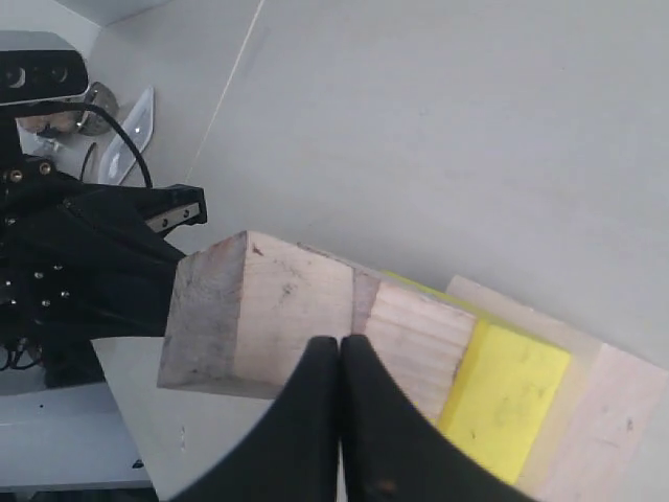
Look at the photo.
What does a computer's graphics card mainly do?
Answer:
It processes and renders the images shown on the screen.
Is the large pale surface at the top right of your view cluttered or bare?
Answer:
Bare
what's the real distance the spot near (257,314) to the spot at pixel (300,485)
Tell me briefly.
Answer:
That's roughly 7.3 cm.
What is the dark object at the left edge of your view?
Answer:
It is a black mechanical part, apparently from a robot arm, with screws and a cable.
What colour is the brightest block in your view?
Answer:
Yellow
